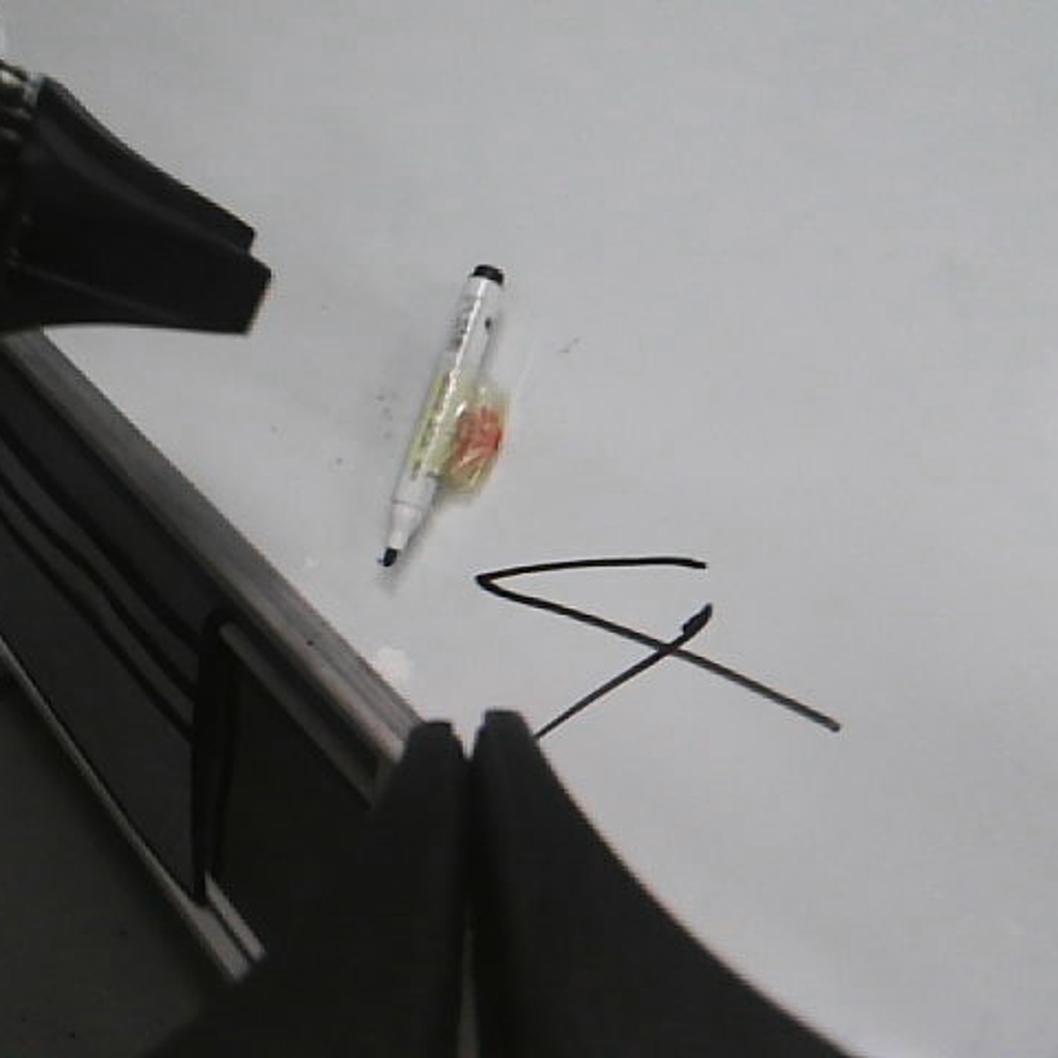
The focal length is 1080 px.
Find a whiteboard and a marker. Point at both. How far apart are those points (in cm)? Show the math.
Whiteboard: at (832, 347), depth ~ 39.1 cm
Marker: at (459, 364), depth ~ 43.2 cm
Offset across the image ~ 13.5 cm
Depth offset = 43.2 - 39.1 = 4.1 cm
Total distance = sqrt(offset across the image**2 + depth offset**2) = sqrt(13.5**2 + 4.1**2) = 14.1 cm
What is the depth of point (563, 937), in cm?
7.3
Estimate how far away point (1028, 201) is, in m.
0.38
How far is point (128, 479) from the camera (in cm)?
50.4
